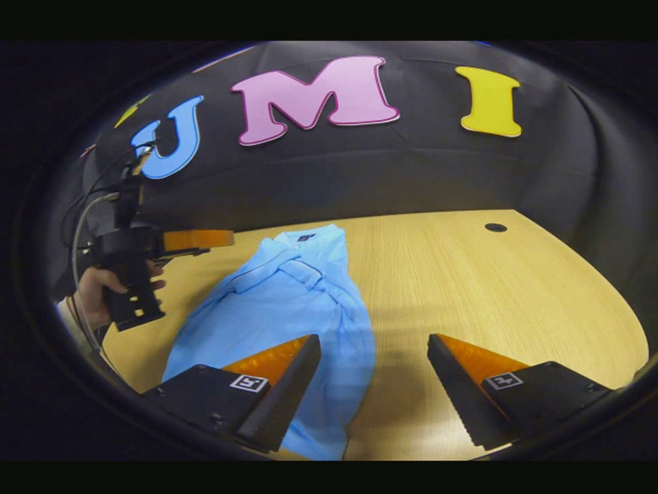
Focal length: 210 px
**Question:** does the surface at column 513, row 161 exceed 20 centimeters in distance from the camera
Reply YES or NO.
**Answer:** YES

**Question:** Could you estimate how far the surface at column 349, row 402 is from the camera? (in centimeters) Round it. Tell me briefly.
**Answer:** Measured from the camera, the surface at column 349, row 402 is 16 centimeters away.

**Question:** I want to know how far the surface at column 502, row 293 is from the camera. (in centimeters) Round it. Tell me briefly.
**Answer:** Looking through the camera, the surface at column 502, row 293 is about 22 centimeters away.

